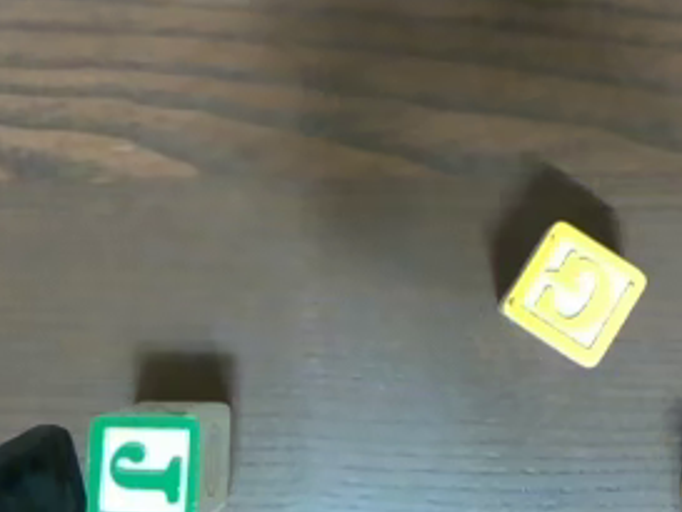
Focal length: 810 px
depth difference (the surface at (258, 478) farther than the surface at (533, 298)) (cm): 3.9
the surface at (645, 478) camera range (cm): 23.9
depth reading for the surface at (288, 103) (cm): 26.3
